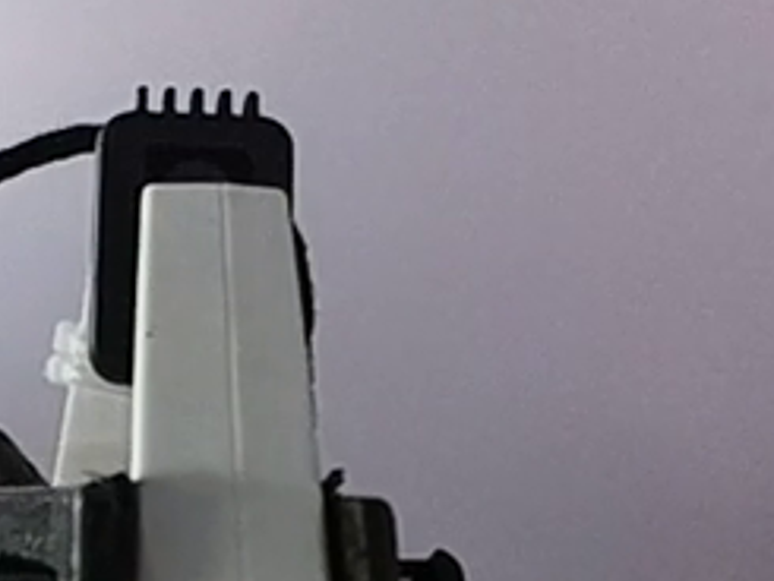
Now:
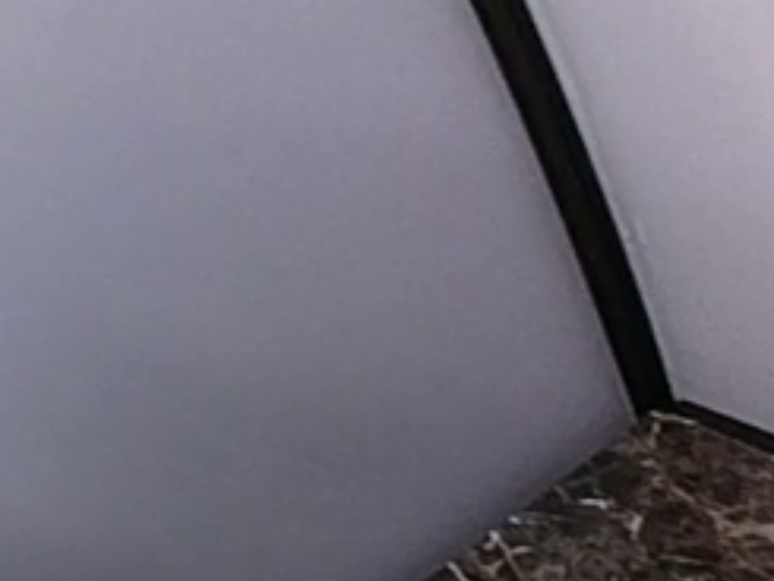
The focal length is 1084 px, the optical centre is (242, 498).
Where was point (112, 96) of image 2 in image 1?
[596, 158]
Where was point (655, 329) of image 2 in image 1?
out of view
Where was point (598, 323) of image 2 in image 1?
out of view
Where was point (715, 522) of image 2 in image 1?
out of view
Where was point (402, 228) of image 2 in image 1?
out of view
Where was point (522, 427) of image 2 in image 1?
out of view
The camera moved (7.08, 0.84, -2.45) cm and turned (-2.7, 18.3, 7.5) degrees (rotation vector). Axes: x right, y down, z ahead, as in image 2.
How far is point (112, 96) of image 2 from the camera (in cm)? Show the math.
Same point in image 1: (596, 158)
Lens distortion: too large to triangulate
Estimated depth: about 69.2 cm
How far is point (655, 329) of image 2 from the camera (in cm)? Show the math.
Same point in image 1: out of view, so can't triangulate
Estimated depth: about 86.7 cm
